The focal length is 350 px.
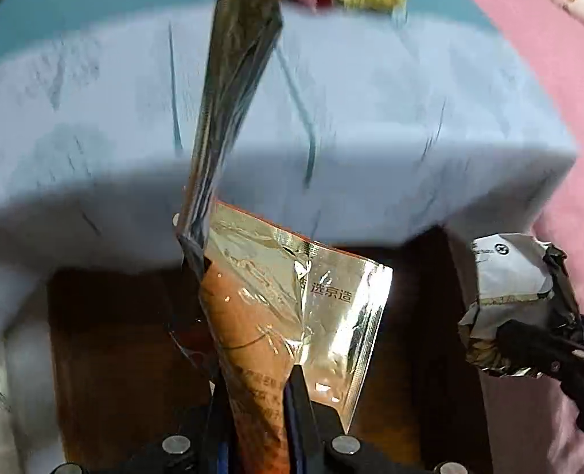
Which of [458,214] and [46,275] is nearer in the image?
[46,275]

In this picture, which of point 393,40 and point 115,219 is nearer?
point 115,219

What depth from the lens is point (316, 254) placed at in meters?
0.153

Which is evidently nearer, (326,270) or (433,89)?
(326,270)

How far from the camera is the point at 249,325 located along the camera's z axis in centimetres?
9.1

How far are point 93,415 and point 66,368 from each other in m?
0.133

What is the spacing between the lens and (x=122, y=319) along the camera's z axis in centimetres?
77.4

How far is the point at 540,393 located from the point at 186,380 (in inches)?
28.73

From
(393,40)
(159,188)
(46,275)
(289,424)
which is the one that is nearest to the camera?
(289,424)

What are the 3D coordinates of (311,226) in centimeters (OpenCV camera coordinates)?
(1.9, -1.1, 34.6)

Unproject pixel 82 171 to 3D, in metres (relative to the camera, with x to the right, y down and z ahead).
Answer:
(-0.138, -0.049, 0.206)

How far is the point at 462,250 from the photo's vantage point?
62.1 cm

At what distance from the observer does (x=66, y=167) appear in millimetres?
206

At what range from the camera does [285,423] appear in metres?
0.083

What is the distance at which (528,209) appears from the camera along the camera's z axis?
0.373 meters

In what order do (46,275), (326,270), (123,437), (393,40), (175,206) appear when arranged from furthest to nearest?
1. (123,437)
2. (46,275)
3. (393,40)
4. (175,206)
5. (326,270)

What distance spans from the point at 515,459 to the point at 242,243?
24.73 inches

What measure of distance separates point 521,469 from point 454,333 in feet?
1.055

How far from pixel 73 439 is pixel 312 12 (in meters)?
0.921

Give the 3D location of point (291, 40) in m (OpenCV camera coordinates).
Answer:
(0.003, -0.171, 0.274)

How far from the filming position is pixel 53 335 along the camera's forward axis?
67.6cm

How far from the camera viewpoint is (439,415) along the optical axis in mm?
728

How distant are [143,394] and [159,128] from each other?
0.710 metres
